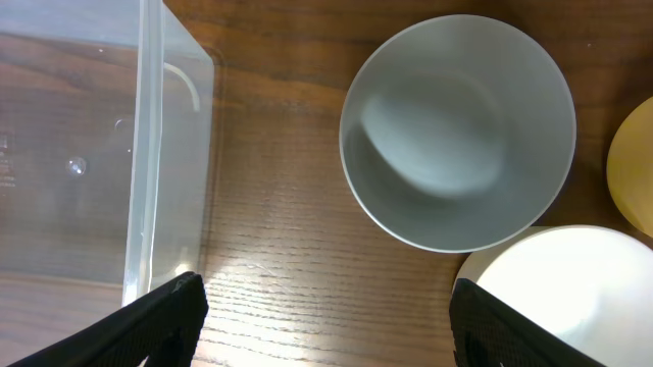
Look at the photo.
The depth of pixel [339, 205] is 21.9 cm.
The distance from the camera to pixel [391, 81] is 21.1 cm.
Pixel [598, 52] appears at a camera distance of 20.8 cm.
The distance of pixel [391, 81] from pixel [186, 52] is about 13.2 cm.
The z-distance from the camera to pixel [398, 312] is 22.4 cm.
